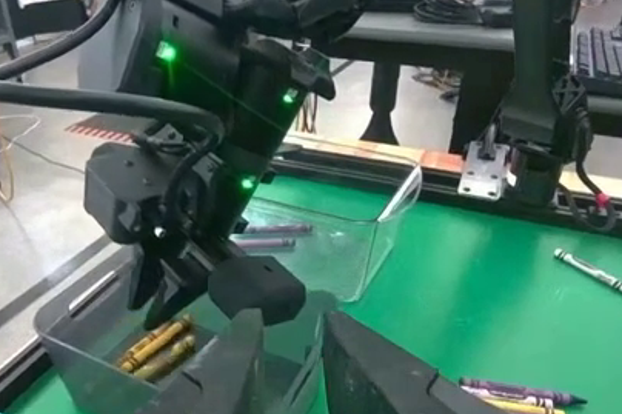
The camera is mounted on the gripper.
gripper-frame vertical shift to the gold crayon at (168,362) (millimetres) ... 185 down
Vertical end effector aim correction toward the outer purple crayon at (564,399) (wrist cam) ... down
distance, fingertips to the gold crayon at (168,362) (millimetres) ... 336
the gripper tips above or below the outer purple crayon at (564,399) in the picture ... above
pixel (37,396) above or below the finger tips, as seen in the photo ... below
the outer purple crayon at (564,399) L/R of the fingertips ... right
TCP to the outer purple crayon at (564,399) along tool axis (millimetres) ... 220
